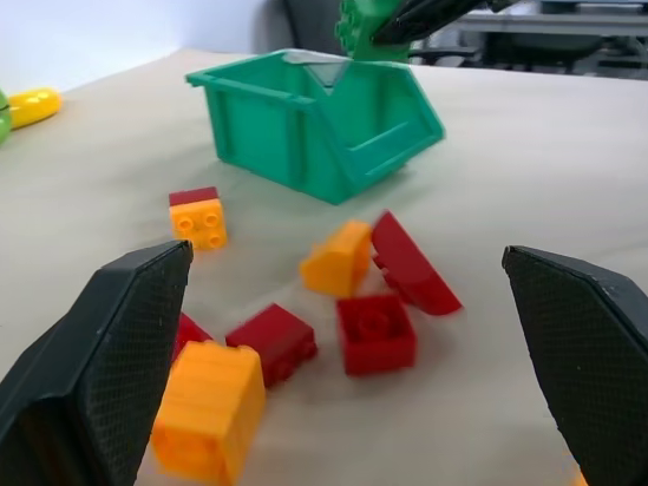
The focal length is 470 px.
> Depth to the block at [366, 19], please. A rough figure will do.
About 27 centimeters.
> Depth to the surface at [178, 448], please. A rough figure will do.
About 16 centimeters.
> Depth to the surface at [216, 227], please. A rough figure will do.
About 30 centimeters.
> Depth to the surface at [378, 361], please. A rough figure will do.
About 21 centimeters.
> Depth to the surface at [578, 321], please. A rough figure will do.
About 8 centimeters.
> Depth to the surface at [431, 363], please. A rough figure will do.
About 22 centimeters.
